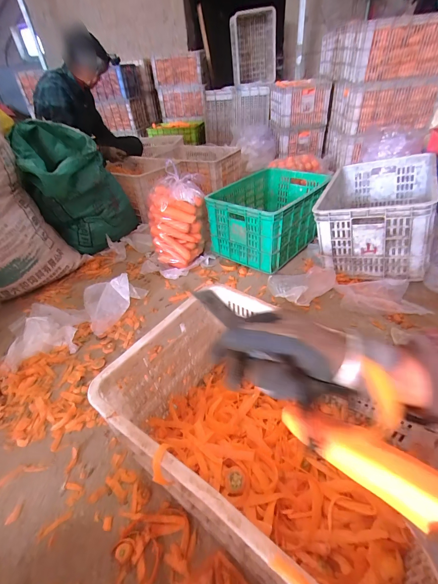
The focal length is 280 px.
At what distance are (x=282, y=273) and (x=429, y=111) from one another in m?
1.427

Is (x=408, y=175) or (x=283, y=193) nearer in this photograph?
(x=408, y=175)

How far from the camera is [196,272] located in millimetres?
1203

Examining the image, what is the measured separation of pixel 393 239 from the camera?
894 millimetres

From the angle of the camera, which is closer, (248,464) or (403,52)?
(248,464)

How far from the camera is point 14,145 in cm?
115.3

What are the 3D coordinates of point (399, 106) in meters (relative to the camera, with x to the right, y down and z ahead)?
(1.045, -1.074, 1.624)

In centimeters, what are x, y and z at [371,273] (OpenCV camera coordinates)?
(53.5, -6.8, 99.9)

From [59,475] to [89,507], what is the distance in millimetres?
110

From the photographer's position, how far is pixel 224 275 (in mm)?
1174

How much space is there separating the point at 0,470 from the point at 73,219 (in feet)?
3.176

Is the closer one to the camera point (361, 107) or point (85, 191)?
point (85, 191)

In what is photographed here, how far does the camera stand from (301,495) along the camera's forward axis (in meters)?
0.485

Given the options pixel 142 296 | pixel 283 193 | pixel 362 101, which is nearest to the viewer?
pixel 142 296

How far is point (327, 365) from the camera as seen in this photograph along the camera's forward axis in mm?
254

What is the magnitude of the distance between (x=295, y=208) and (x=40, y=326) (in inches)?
38.61

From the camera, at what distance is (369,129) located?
1.700 m

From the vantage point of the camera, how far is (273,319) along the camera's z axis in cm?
28.3

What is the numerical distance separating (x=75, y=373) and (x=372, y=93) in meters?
2.065

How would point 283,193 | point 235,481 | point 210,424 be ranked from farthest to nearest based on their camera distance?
point 283,193, point 210,424, point 235,481

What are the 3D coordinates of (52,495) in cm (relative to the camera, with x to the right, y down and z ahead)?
(-35.1, 42.9, 60.8)

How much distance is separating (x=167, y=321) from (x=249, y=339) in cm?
35.6

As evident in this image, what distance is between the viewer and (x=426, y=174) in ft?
3.756
